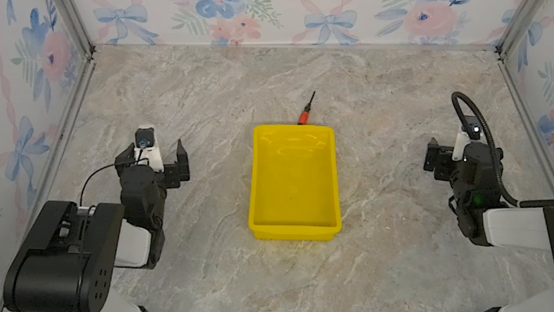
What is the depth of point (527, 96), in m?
1.17
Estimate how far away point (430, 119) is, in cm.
107.9
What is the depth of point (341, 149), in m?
1.02
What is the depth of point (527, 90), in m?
1.17
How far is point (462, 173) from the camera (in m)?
0.76
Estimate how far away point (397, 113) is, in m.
1.09
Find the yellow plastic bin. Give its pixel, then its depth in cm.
(294, 190), 95.5 cm
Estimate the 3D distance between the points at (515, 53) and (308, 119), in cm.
63.6
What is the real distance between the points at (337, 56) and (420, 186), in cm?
42.2
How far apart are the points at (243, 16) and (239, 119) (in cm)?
29.1
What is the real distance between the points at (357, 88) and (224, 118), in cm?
35.4
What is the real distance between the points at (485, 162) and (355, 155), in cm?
33.4
